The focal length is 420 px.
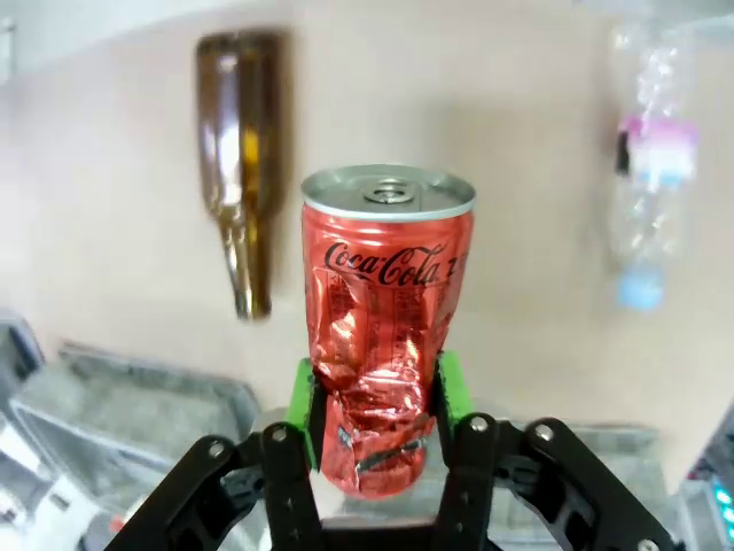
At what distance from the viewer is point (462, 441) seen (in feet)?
0.32

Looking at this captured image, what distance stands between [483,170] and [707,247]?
0.18m

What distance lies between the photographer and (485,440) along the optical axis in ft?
0.32

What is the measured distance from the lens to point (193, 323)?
35.0 cm

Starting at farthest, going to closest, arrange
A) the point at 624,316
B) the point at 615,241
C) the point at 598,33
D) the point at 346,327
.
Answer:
the point at 624,316 > the point at 615,241 > the point at 598,33 > the point at 346,327

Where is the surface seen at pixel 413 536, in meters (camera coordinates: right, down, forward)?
(0.010, 0.053, 0.076)

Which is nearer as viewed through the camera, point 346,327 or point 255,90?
point 346,327

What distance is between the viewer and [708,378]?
0.890 feet

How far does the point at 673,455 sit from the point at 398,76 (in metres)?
0.42

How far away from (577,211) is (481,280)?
3.16 inches

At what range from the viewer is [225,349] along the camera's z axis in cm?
35.6

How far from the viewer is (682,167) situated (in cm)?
16.9

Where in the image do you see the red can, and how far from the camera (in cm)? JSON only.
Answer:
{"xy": [385, 299], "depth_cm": 11.3}

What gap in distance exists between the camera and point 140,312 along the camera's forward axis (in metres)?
0.36

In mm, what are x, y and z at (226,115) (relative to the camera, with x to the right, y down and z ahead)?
(-77, -93, 209)

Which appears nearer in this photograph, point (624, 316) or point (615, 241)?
point (615, 241)

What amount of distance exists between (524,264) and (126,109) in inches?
12.44

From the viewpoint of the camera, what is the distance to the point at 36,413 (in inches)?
12.53
